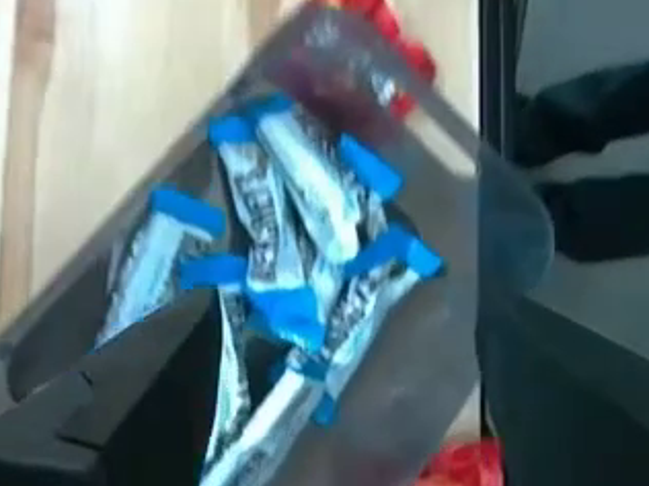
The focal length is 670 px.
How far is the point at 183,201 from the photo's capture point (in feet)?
0.884

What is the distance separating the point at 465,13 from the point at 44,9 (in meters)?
0.211

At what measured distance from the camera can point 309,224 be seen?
11.04 inches

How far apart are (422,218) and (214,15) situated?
0.134 m

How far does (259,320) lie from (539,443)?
0.659 feet

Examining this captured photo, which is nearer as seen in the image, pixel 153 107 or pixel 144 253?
pixel 144 253

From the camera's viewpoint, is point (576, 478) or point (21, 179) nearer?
point (576, 478)

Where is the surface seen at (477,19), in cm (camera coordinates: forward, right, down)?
(35.3, 8.2, -12.0)

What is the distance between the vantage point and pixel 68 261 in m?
0.274

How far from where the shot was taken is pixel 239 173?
10.97 inches

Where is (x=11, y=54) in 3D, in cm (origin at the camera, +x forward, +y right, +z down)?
(26.6, -13.0, -7.8)

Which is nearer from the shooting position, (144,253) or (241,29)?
(144,253)

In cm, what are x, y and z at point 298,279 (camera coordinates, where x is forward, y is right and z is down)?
(27.9, -1.1, 1.5)

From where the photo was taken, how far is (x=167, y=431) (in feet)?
0.239

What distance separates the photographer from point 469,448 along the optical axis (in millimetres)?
316

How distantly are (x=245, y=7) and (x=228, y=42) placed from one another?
0.75 inches

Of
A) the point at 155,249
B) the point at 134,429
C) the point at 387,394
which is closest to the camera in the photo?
the point at 134,429

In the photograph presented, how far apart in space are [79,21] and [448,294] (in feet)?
0.692

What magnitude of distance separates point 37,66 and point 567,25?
3.700ft

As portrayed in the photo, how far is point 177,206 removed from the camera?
0.269 meters

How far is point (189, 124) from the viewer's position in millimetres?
294

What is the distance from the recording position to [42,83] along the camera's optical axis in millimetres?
271

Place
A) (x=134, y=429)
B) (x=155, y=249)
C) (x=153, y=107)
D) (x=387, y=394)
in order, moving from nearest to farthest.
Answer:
(x=134, y=429) < (x=155, y=249) < (x=153, y=107) < (x=387, y=394)
